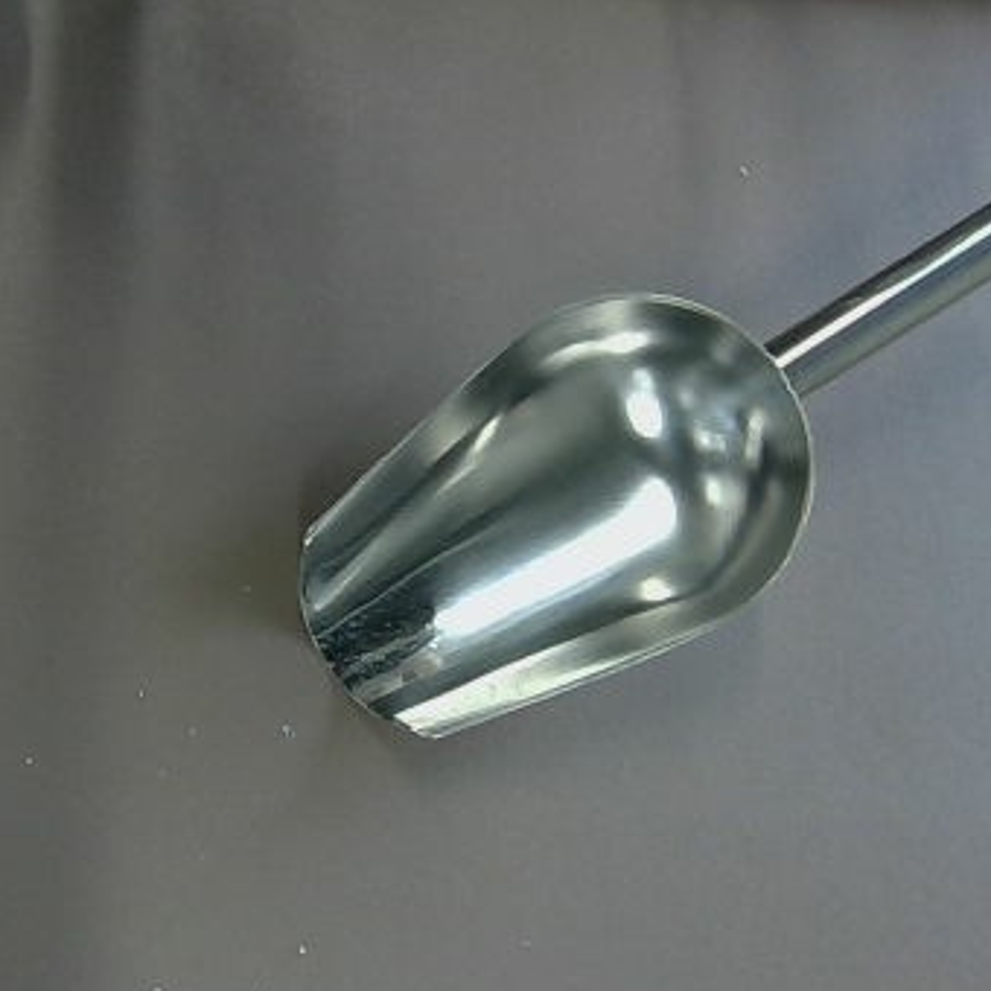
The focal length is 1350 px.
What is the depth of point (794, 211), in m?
0.424
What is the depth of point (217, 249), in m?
0.414
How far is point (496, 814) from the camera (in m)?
0.397
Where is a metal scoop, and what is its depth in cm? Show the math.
Location: (590, 543)
Opposite edges: (597, 300), (794, 546)
Apparent size = sqrt((794 - 597)^2 + (546 - 300)^2) = 315 px
True size: about 8.7 cm
Depth = focal length * true size / apparent size = 1350 * 8.7 / 315 = 37.3 cm
